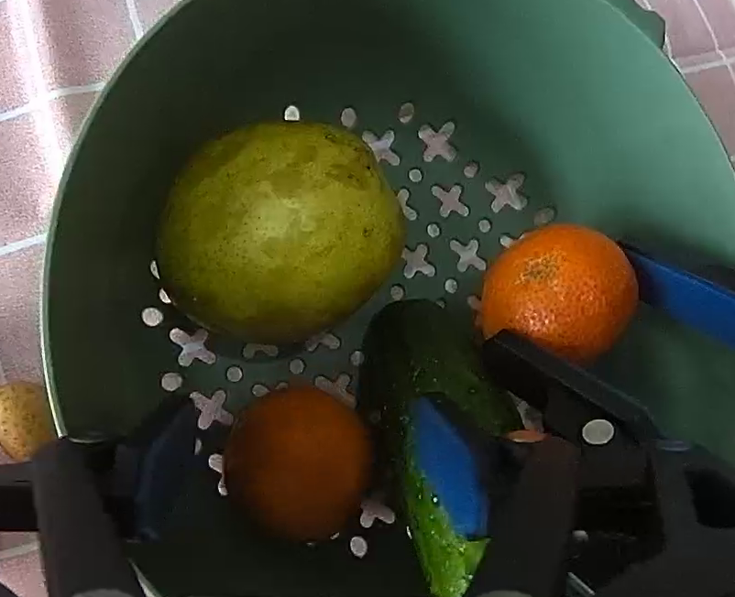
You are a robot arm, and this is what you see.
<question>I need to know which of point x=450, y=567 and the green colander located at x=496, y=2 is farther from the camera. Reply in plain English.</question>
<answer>The green colander located at x=496, y=2.</answer>
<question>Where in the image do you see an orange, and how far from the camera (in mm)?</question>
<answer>x=299, y=461, 174 mm</answer>
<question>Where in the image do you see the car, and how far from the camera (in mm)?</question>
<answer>I can't spot any car.</answer>
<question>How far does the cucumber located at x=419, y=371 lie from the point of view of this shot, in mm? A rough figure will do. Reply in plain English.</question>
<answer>Estimated at 191 mm.</answer>
